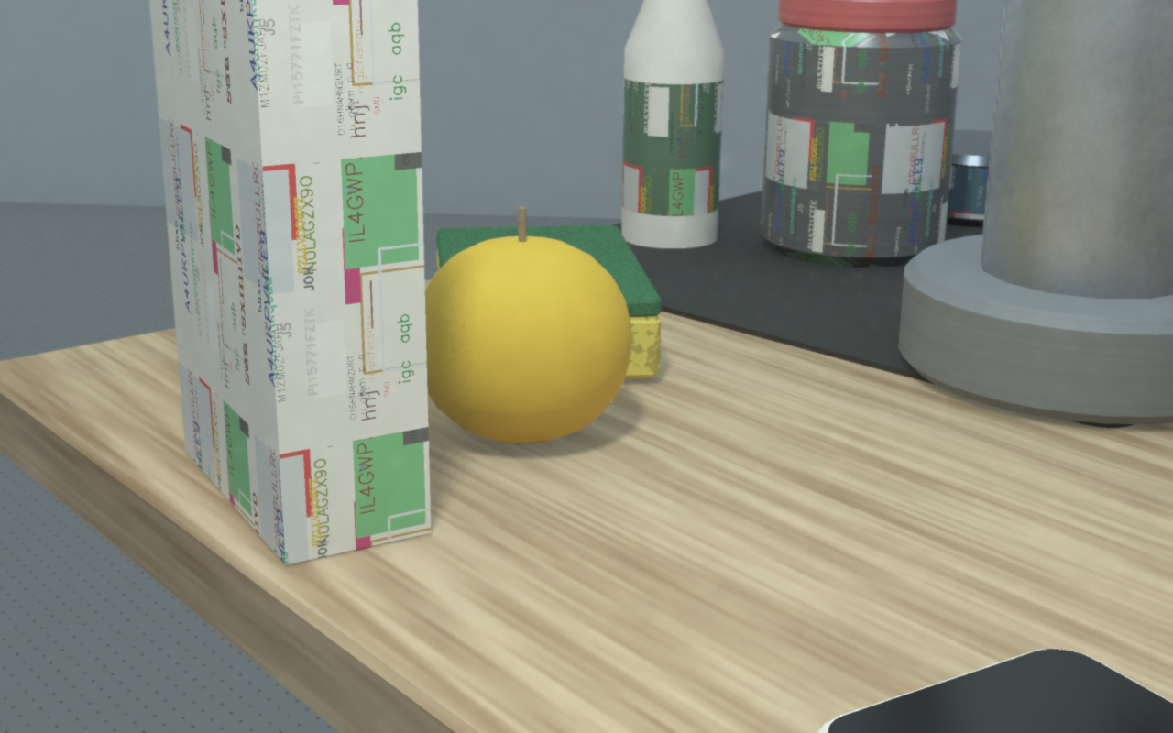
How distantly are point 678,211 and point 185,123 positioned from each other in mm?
324

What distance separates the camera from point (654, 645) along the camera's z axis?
0.349m

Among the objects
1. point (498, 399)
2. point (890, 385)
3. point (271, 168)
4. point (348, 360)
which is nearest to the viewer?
point (271, 168)

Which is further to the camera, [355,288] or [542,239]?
[542,239]

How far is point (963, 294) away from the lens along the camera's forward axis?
0.498 meters

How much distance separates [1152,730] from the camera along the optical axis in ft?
0.987

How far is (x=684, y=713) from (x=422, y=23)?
354.2 centimetres

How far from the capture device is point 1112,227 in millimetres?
485

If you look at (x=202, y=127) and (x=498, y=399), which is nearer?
(x=202, y=127)

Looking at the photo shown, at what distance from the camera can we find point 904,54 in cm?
63.4

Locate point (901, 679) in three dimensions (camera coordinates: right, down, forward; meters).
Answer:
(0.069, 0.069, 0.335)

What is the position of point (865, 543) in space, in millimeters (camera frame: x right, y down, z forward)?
(74, 47, 402)

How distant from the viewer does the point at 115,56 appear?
3806 mm

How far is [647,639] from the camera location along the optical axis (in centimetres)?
35.1

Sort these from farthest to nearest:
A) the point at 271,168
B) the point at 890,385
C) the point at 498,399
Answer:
the point at 890,385
the point at 498,399
the point at 271,168

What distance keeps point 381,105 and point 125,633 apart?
152.4cm

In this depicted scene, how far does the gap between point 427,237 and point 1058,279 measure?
3180 mm

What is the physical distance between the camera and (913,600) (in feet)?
1.217

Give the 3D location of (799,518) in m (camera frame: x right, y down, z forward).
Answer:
(0.058, 0.042, 0.417)

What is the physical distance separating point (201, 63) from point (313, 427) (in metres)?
0.096

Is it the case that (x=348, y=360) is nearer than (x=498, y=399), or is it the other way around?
(x=348, y=360)

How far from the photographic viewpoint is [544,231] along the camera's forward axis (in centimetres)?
60.5

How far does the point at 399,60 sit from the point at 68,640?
1534 mm
